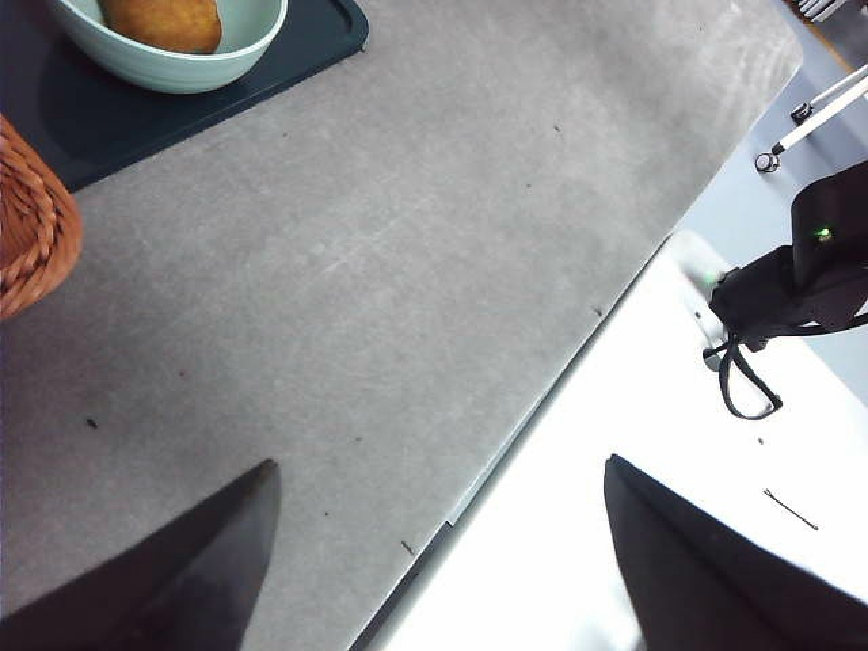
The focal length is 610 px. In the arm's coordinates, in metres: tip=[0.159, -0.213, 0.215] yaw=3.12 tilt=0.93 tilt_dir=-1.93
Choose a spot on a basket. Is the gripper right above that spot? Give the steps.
Basket: pixel (41, 220)
Spot straight below the gripper: (270, 582)
Offset right in the picture: about -0.115 m
Offset up in the picture: about 0.116 m
Picture right, in the arm's axes = (cos(yaw), sin(yaw)) = (cos(3.12), sin(3.12)) = (-1.000, 0.022)
Picture up, in the arm's axes = (-sin(yaw), cos(yaw)) = (-0.022, -1.000)
Move = offset right * picture right + offset up * picture up = -0.115 * (-1.000, 0.022) + 0.116 * (-0.022, -1.000) = (0.112, -0.119) m
Goal = tip + move = (0.159, -0.213) + (0.112, -0.119) = (0.271, -0.332) m
Length of the move = sqrt(0.112^2 + (-0.119)^2) = 0.163 m
Lined up (within 0.02 m)? 0.163 >= 0.02, so no
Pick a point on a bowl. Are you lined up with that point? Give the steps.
Bowl: pixel (251, 21)
Spot straight below the gripper: (270, 582)
Offset right in the picture: about -0.058 m
Offset up in the picture: about 0.294 m
Picture right, in the arm's axes = (cos(yaw), sin(yaw)) = (cos(3.12), sin(3.12)) = (-1.000, 0.022)
Picture up, in the arm's axes = (-sin(yaw), cos(yaw)) = (-0.022, -1.000)
Move = offset right * picture right + offset up * picture up = -0.058 * (-1.000, 0.022) + 0.294 * (-0.022, -1.000) = (0.052, -0.295) m
Goal = tip + move = (0.159, -0.213) + (0.052, -0.295) = (0.211, -0.508) m
Length of the move = sqrt(0.052^2 + (-0.295)^2) = 0.300 m
Lined up (within 0.02 m)? 0.300 >= 0.02, so no
